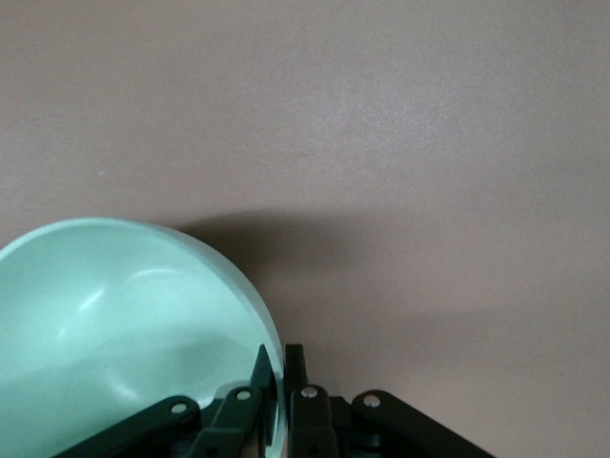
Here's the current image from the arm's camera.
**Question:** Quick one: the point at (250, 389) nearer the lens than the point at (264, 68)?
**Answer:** yes

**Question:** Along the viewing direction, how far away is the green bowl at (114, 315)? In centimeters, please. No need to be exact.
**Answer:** 18 centimeters

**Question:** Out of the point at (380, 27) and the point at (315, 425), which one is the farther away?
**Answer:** the point at (380, 27)

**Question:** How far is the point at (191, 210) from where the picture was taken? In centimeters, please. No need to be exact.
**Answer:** 18 centimeters

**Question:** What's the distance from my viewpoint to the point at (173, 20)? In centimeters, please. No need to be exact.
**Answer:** 17 centimeters

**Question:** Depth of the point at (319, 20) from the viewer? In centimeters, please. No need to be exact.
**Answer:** 17 centimeters

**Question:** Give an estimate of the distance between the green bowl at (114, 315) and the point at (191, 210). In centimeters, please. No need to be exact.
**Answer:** 6 centimeters

